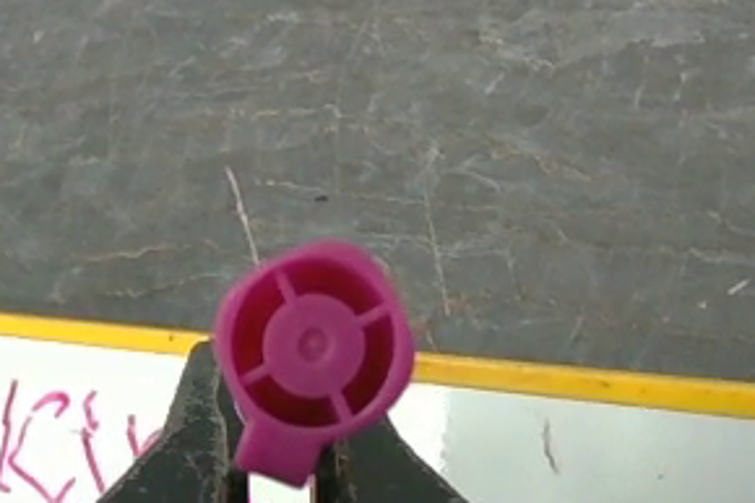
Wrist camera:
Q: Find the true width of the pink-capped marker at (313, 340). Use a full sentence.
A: The breadth of the pink-capped marker at (313, 340) is about 0.017 m.
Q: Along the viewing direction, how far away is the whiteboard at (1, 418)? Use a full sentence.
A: The depth of the whiteboard at (1, 418) is 0.277 m.
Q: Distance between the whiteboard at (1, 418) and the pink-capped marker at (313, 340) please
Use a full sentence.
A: The actual distance between the whiteboard at (1, 418) and the pink-capped marker at (313, 340) is close to 0.209 m.
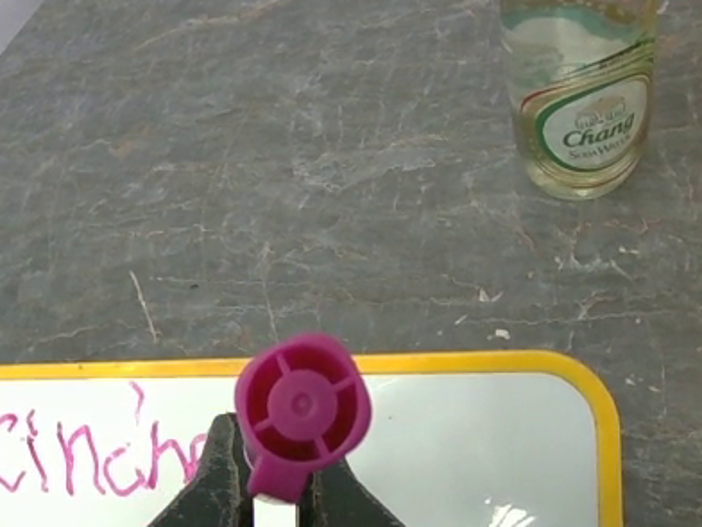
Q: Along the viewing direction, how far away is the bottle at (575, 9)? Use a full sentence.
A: The depth of the bottle at (575, 9) is 0.288 m.
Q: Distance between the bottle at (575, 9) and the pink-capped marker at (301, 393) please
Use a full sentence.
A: The actual distance between the bottle at (575, 9) and the pink-capped marker at (301, 393) is close to 0.268 m.
